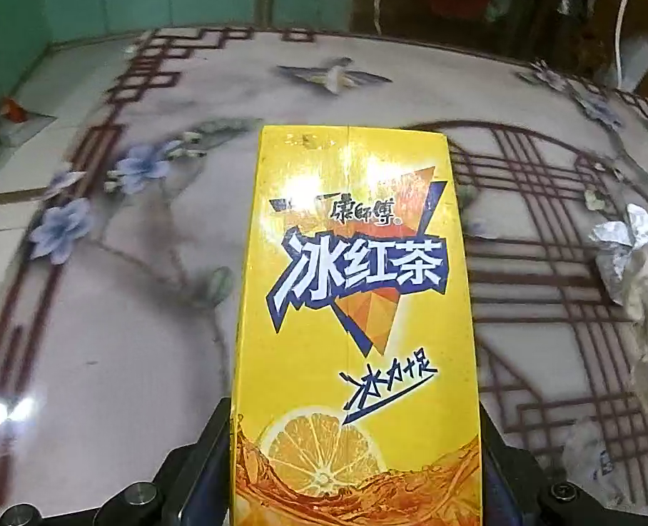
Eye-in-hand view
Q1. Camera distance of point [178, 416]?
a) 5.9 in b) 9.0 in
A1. b

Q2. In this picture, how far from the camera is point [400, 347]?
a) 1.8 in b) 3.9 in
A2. b

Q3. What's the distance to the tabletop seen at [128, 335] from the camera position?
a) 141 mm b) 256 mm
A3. b

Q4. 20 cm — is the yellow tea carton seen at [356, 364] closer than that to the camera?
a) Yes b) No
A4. a

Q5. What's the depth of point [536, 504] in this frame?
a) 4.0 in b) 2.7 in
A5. b

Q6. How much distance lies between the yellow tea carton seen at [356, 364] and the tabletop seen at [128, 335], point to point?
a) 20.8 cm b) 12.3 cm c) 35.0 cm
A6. a

